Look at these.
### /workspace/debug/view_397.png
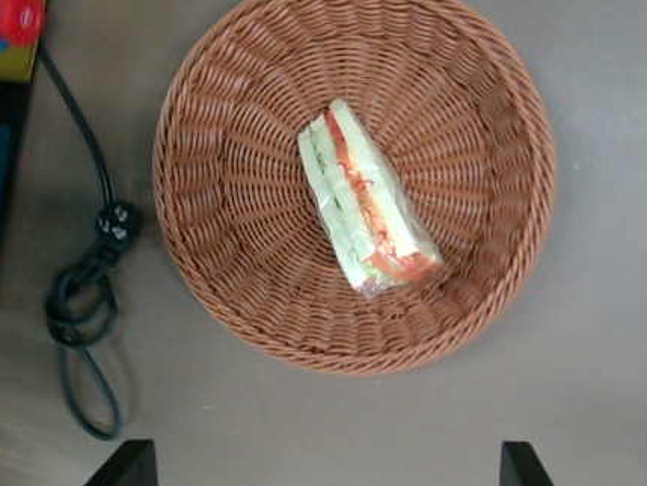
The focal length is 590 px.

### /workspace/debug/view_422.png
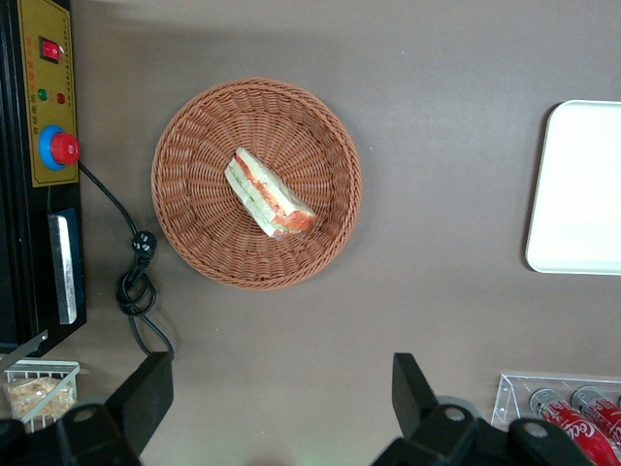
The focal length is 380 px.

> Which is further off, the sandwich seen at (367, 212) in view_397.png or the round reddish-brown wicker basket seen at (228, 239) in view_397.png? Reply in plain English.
The round reddish-brown wicker basket lies farther out.
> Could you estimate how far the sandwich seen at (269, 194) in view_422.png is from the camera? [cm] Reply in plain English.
Its depth is about 47.7 cm.
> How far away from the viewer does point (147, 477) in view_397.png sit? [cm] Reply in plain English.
14.7 cm or so.
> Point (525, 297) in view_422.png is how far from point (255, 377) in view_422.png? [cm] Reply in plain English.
Looks like 47.5 cm.
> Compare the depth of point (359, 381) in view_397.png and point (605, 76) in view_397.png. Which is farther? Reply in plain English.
Point (359, 381) in view_397.png is farther.
